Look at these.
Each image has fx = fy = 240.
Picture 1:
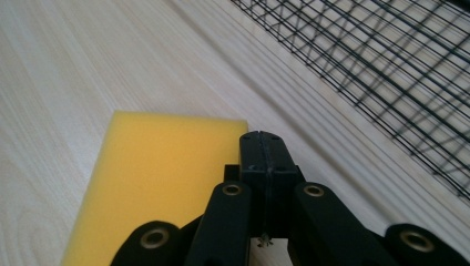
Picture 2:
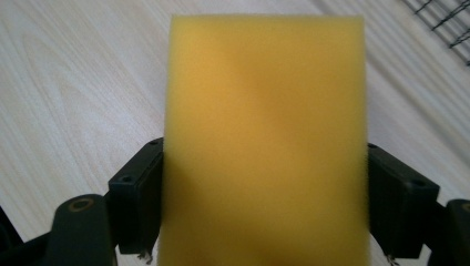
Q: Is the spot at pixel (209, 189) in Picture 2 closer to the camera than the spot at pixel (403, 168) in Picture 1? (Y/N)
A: Y
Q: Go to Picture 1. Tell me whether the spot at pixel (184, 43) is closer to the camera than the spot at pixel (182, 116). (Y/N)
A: N
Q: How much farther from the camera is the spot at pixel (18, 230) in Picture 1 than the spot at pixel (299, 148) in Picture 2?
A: 5.6 cm
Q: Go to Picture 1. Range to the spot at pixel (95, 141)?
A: around 14.9 cm
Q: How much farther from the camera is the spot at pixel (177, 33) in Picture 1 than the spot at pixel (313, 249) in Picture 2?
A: 9.9 cm
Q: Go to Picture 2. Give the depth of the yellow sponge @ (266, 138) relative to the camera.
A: around 7.7 cm
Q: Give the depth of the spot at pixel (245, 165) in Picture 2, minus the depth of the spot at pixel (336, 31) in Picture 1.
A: -8.6 cm
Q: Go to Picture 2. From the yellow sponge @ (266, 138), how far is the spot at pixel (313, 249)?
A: around 3.7 cm
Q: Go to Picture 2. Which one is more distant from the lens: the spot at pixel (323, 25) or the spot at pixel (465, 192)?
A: the spot at pixel (465, 192)
